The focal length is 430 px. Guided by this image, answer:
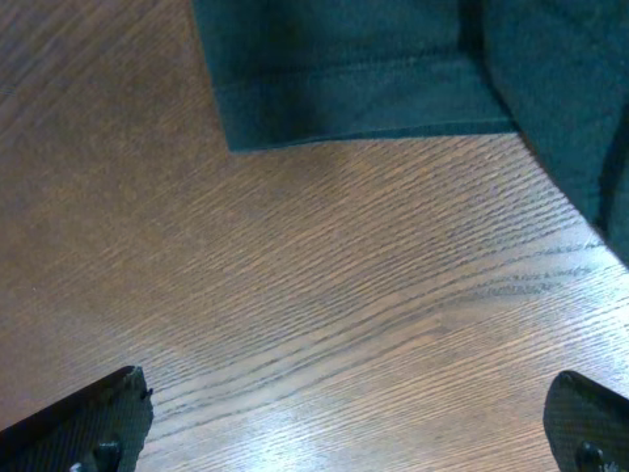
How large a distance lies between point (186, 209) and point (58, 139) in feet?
0.207

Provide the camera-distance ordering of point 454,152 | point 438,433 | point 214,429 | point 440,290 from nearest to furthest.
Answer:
point 454,152 → point 440,290 → point 438,433 → point 214,429

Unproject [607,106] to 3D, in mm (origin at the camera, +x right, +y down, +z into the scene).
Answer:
(100, -44, 136)

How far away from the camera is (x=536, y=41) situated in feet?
0.437

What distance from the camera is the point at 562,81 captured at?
0.136 meters

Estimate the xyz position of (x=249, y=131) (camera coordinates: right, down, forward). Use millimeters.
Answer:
(-25, -41, 168)

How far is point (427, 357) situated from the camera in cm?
19.0

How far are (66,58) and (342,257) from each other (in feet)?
0.453

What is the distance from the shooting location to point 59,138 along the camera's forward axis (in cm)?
19.2

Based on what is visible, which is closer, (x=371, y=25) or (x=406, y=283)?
(x=371, y=25)

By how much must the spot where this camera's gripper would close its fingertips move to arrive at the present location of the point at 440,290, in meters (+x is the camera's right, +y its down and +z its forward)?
(0.046, -0.011, 0.082)

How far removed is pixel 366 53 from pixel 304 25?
0.078ft

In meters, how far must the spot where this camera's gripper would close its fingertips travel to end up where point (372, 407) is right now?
0.125

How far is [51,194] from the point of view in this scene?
0.669ft

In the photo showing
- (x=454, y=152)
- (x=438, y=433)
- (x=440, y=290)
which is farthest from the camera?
(x=438, y=433)

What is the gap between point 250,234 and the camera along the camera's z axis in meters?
0.188

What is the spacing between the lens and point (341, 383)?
0.206 metres

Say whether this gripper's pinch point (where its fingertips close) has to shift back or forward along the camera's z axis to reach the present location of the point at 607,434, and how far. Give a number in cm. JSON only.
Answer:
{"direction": "back", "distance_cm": 2.4}

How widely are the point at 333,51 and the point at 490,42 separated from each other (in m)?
0.054

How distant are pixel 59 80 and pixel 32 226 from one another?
74 mm

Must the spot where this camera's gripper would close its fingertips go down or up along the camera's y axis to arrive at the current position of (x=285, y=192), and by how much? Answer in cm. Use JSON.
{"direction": "up", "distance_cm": 5.3}

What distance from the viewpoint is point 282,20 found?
0.150 metres

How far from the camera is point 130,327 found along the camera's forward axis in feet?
0.732

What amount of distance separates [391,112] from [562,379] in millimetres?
105

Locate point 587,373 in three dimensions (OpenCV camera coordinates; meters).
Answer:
(0.119, 0.059, 0.174)

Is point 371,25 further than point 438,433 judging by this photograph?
No
